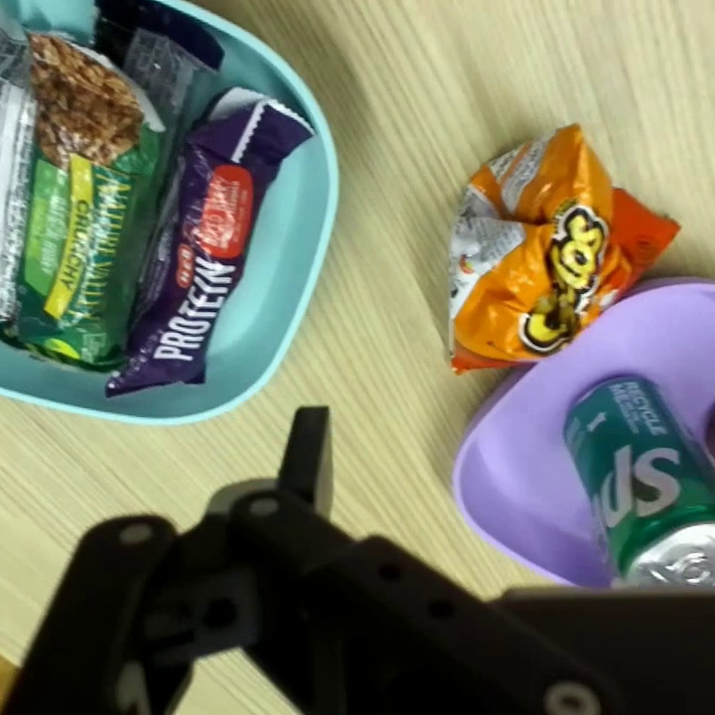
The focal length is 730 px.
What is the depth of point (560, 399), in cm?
37.9
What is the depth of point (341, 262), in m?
0.33
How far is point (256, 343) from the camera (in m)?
0.34
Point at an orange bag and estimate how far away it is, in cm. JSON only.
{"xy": [558, 239], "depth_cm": 26.9}
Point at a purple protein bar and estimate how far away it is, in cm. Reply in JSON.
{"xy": [249, 132], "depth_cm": 27.5}
